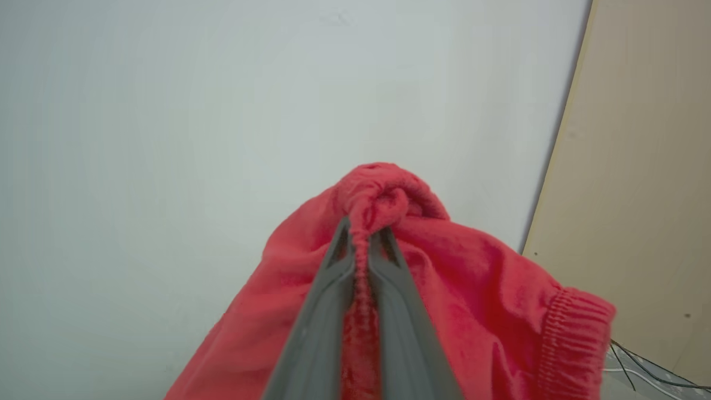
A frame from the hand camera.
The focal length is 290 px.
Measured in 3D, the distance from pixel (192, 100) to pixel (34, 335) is 35.9 centimeters.
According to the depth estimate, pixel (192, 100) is 39.3 centimeters from the camera.
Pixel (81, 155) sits 33.8 centimeters from the camera.
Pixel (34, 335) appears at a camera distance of 35.3 centimeters.
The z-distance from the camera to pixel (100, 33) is 31.9 centimeters.
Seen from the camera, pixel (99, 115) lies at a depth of 33.9 centimeters.
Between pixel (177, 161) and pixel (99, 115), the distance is 9.8 centimeters.
